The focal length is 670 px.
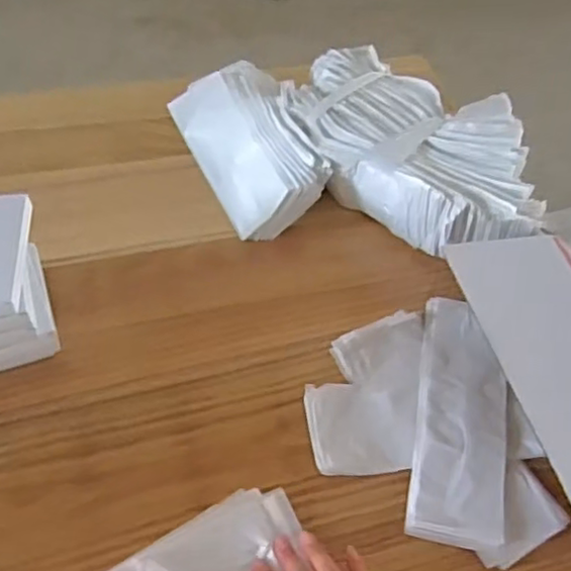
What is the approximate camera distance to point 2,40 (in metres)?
2.37

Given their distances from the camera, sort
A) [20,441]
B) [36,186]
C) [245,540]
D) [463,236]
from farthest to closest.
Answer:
[36,186] → [463,236] → [20,441] → [245,540]

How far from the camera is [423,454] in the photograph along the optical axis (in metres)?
0.60

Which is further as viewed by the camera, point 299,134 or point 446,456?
point 299,134

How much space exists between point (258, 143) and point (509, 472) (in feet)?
1.47

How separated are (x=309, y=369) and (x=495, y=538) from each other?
22.8cm

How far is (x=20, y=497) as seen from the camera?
56.8cm

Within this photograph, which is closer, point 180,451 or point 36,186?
point 180,451

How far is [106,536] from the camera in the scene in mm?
555

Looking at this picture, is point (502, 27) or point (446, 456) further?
point (502, 27)

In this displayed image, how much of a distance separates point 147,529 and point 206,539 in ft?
0.19

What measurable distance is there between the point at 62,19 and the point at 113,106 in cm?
181.9

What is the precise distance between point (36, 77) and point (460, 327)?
2.21m

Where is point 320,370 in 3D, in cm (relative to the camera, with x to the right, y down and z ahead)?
(3.5, 8.5, 65.4)

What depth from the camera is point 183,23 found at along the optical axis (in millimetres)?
2024

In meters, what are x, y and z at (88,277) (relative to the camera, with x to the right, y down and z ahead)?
(-0.205, -0.007, 0.699)

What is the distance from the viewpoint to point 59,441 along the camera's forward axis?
600mm

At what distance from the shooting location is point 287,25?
1.96 meters

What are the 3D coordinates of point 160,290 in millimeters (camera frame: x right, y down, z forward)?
(-131, 6, 698)

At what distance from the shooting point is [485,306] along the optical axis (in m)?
0.59

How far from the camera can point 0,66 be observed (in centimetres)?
238.3

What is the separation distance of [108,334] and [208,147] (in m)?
0.28

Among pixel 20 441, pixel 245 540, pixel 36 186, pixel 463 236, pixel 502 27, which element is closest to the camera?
pixel 245 540
